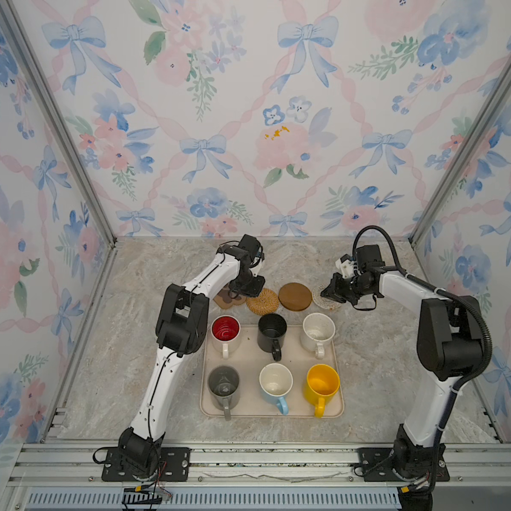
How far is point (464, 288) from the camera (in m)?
1.001
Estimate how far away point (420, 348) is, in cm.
57.6
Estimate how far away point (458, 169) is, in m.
0.990
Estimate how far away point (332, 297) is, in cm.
92.2
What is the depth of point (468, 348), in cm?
53.7
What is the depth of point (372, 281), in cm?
76.4
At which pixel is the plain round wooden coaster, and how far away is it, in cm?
(294, 297), 105.9 cm
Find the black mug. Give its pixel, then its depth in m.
(271, 330), 0.963 m
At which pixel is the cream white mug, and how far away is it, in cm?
(319, 331), 96.1 cm
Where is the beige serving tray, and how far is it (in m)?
(248, 360), 0.924 m
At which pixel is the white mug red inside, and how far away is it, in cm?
(225, 331), 95.3 cm
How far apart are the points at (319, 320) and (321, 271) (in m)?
0.273
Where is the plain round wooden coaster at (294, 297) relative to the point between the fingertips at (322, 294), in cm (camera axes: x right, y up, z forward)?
-7.8, -1.4, 5.9
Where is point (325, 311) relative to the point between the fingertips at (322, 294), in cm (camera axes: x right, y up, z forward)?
1.9, -6.0, 2.7
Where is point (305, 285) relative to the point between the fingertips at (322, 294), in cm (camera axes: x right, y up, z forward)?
-3.2, 2.4, 9.7
